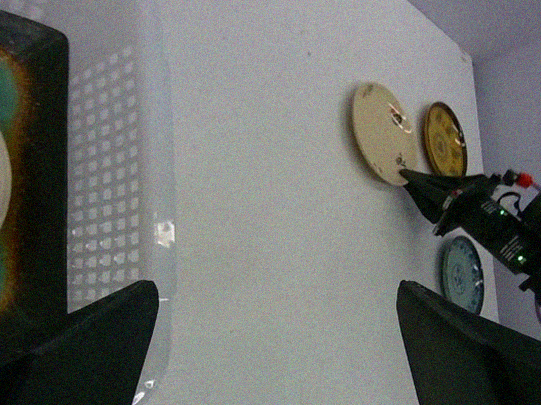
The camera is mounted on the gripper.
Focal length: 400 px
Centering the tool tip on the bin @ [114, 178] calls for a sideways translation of 9.8 centimeters left.
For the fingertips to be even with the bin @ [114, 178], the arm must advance 9.6 centimeters.
